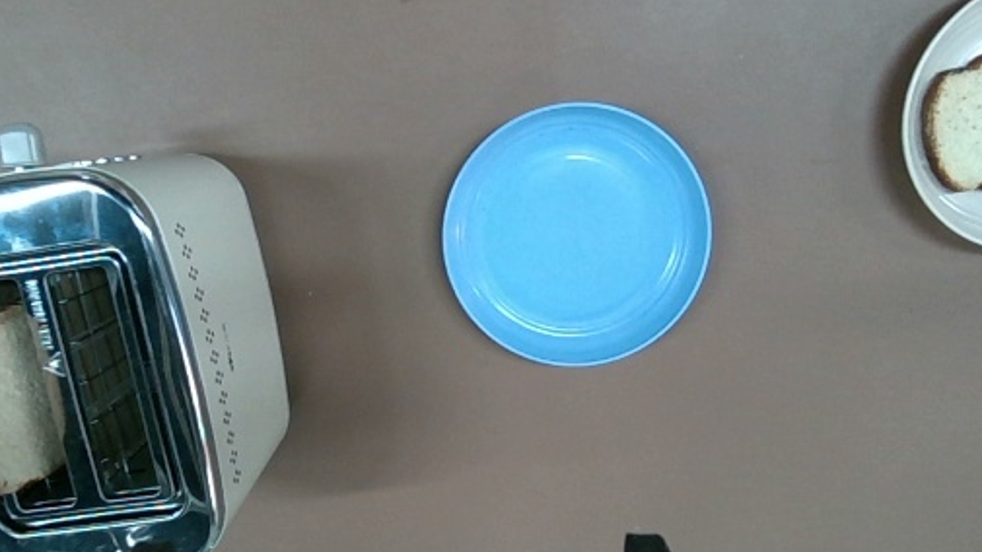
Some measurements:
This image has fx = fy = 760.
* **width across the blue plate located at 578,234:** 20.0 centimetres
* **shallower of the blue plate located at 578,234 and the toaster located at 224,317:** the toaster
